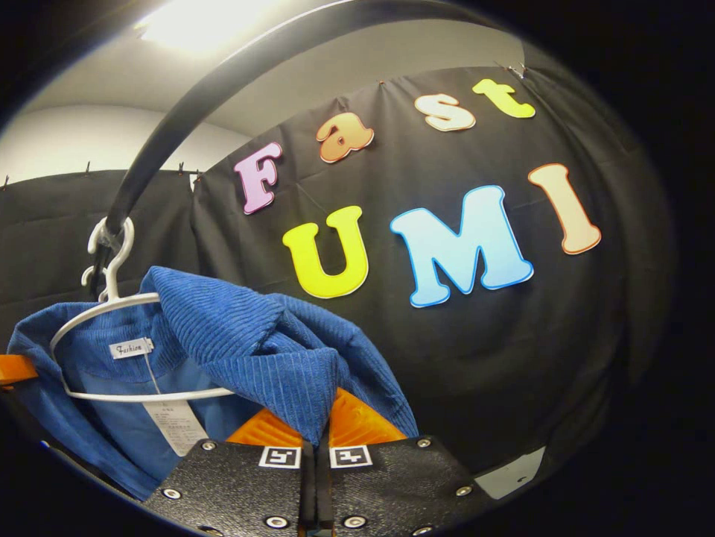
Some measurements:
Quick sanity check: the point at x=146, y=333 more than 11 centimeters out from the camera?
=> Yes
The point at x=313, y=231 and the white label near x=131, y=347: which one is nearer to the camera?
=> The white label near x=131, y=347
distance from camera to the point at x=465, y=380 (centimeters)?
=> 63.2 centimeters
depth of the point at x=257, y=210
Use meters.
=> 0.981 meters
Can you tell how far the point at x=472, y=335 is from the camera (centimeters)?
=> 64.5 centimeters
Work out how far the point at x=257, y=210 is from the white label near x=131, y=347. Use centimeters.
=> 96.6 centimeters
